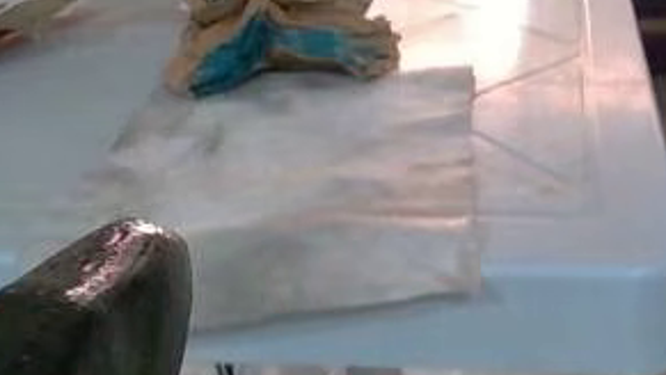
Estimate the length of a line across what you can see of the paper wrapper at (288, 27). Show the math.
Real size ~ 9.5 cm
Edge pixels: (182, 39), (377, 18)
Size in pixels = sqrt((377 - 182)**2 + (39 - 18)**2) = 196 px
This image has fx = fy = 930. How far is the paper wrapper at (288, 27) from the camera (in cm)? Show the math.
Depth = focal length * real size / size in pixels = 930 * 9.5 / 196 = 45.1 cm
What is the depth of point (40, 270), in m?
0.082
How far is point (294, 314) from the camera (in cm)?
27.0
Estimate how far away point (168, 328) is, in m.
0.092
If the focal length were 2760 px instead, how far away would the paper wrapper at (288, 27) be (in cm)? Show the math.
Depth = focal length * real size / size in pixels = 2760 * 9.5 / 196 = 133.8 cm
